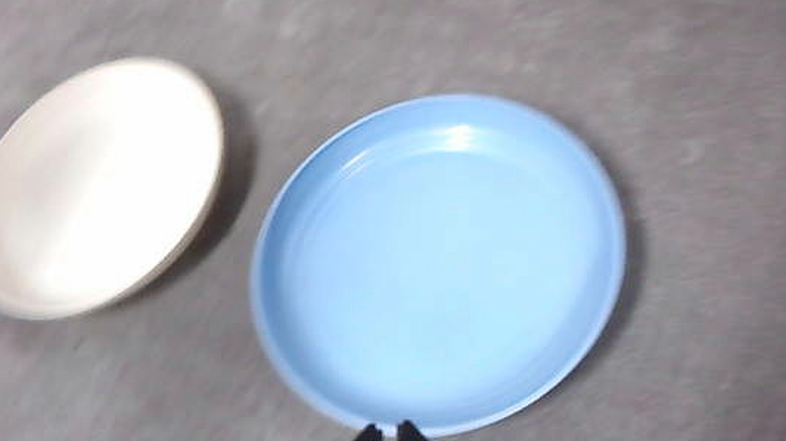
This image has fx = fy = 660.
What's the minimum gripper opening that fits around the blue plate @ x=440, y=258? Measure in centimeters. Answer in a sentence.

The true width of the blue plate @ x=440, y=258 is 19.9 centimetres.

Which would the camera see as farther away: the white plate @ x=93, y=186 or the blue plate @ x=440, y=258? Answer in a sentence.

From the camera's viewpoint, the farther of the white plate @ x=93, y=186 and the blue plate @ x=440, y=258 is the white plate.

